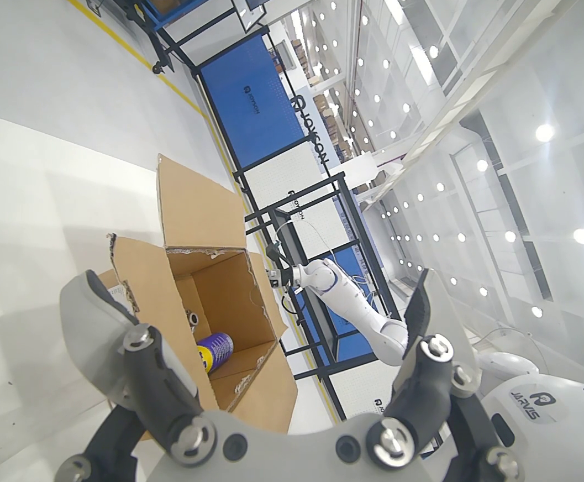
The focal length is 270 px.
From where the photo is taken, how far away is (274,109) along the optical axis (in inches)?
134.43

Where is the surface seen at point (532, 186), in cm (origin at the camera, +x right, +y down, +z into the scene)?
(386.4, -89.4, 410.3)

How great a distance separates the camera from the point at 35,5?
52.39 inches

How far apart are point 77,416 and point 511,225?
19.137ft

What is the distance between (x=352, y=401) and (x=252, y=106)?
12.976ft

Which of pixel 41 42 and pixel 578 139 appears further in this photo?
pixel 578 139

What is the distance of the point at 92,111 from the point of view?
1.49 meters

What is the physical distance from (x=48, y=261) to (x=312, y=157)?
3.25 metres

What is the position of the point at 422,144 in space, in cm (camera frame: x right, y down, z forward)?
(245.7, -180.8, 501.9)

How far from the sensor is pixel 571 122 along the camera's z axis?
343.1cm

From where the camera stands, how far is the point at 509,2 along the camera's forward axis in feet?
10.53

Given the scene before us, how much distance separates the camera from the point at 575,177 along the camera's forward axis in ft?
11.62

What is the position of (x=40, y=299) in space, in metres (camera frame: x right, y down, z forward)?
(-0.318, 0.072, 0.313)

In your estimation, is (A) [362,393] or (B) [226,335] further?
(A) [362,393]

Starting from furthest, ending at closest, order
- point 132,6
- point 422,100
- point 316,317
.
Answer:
1. point 422,100
2. point 132,6
3. point 316,317

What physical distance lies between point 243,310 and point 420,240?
6.44m

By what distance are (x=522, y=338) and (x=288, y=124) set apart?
5.52 metres

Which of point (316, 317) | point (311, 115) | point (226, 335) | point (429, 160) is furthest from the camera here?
point (429, 160)

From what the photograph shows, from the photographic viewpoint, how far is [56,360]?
0.983 ft

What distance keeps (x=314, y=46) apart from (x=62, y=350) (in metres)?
6.29

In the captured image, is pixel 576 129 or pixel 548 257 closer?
pixel 576 129

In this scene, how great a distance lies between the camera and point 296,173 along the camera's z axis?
337.7 cm

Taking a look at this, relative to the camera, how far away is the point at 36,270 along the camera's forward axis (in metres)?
0.32
